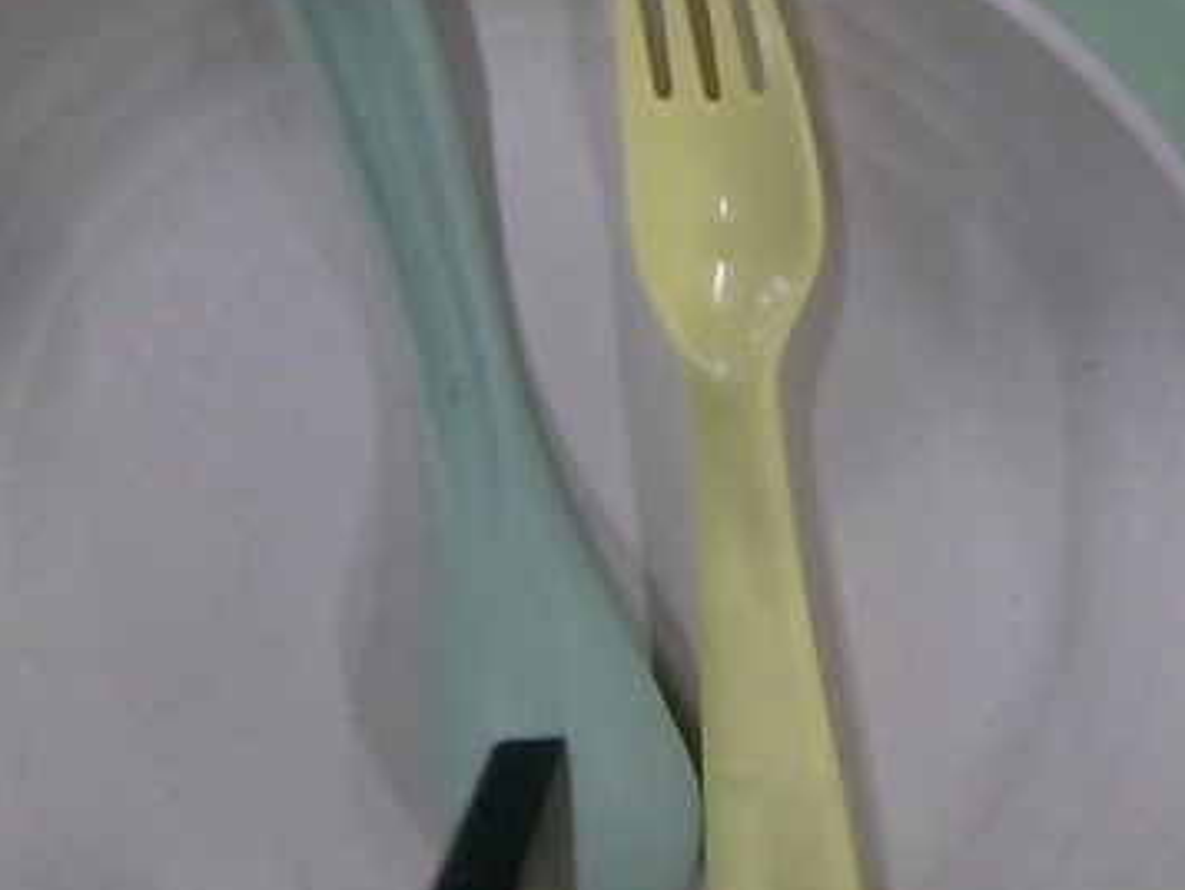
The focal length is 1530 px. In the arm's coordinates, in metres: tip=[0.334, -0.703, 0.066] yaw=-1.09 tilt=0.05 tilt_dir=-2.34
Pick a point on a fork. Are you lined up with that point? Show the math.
Fork: at (728, 217)
Where the gripper would land: (878, 612)
Gap right in the image ≈ -0.019 m
Gap up in the image ≈ 0.058 m
Image right, in the arm's axes = (cos(yaw), sin(yaw)) = (cos(-1.09), sin(-1.09)) = (0.462, -0.887)
Image up, in the arm's axes = (-sin(yaw), cos(yaw)) = (0.887, 0.462)
Move = gap right * image right + gap up * image up = -0.019 * (0.462, -0.887) + 0.058 * (0.887, 0.462) = (0.043, 0.044) m
New position = tip + move = (0.334, -0.703) + (0.043, 0.044) = (0.377, -0.659) m
Length of the move = sqrt(0.043^2 + 0.044^2) = 0.062 m
Lined up (within 0.02 m)? 0.062 >= 0.02, so no
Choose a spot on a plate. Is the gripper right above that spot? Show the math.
Plate: at (78, 533)
Where the gripper would land: (878, 612)
Gap right in the image ≈ -0.109 m
Gap up in the image ≈ 0.015 m
Image right, in the arm's axes = (cos(yaw), sin(yaw)) = (cos(-1.09), sin(-1.09)) = (0.462, -0.887)
Image up, in the arm's axes = (-sin(yaw), cos(yaw)) = (0.887, 0.462)
Move = gap right * image right + gap up * image up = -0.109 * (0.462, -0.887) + 0.015 * (0.887, 0.462) = (-0.037, 0.104) m
New position = tip + move = (0.334, -0.703) + (-0.037, 0.104) = (0.297, -0.599) m
Length of the move = sqrt((-0.037)^2 + 0.104^2) = 0.110 m
Lined up (within 0.02 m)? 0.110 >= 0.02, so no
